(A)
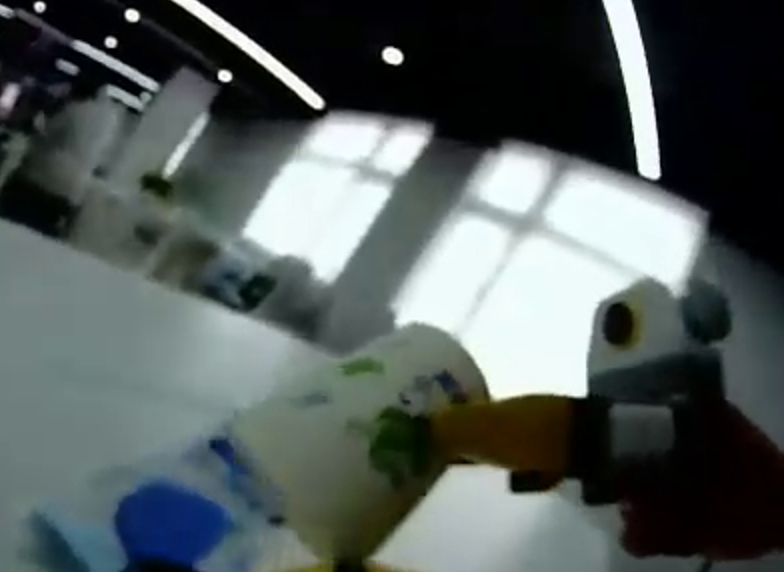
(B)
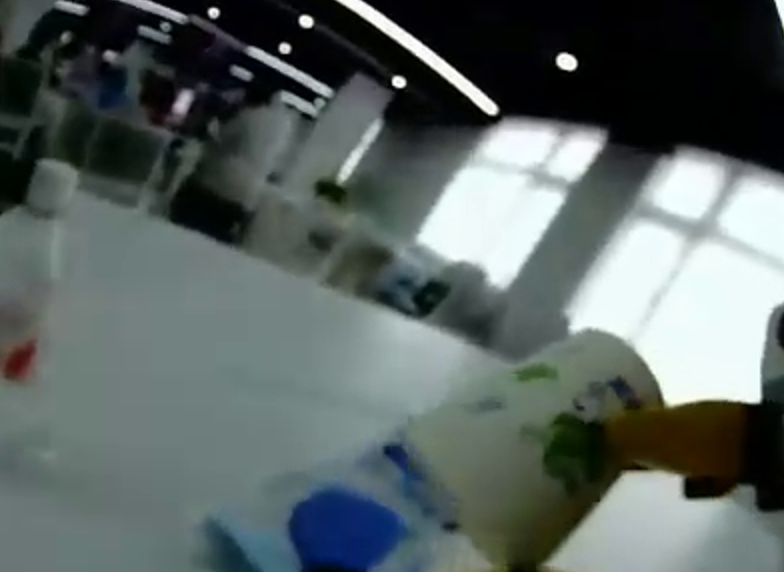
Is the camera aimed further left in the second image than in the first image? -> Yes
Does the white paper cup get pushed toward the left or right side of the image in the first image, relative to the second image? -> Left
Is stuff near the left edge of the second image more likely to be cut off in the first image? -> Yes
